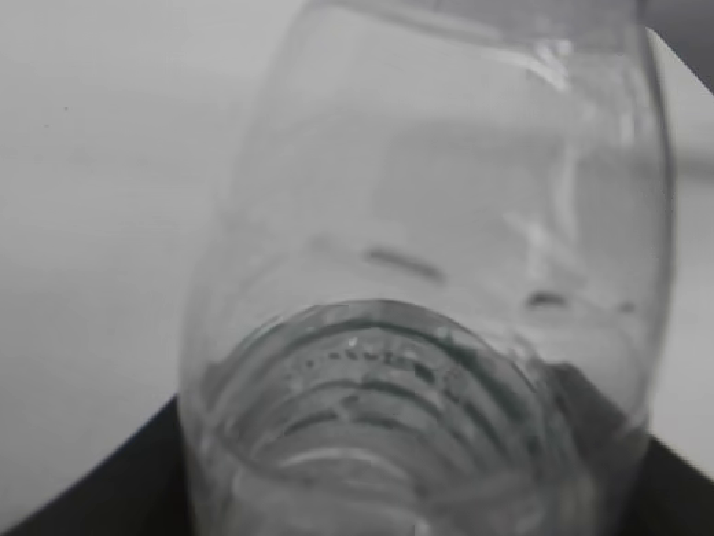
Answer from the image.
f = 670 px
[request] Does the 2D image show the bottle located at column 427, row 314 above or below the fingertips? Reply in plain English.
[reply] The bottle located at column 427, row 314 appears above the fingertips in the 2D image.
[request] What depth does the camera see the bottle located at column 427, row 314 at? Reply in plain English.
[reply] The estimated depth of the bottle located at column 427, row 314 from the camera is 9.6 inches.
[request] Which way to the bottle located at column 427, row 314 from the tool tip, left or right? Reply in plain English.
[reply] From the hand's current position, the bottle located at column 427, row 314 is to the right.
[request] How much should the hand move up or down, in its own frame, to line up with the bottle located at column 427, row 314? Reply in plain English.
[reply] The TCP, moving up or down in the gripper frame to center on the bottle located at column 427, row 314, needs to go 1.7 inches down.
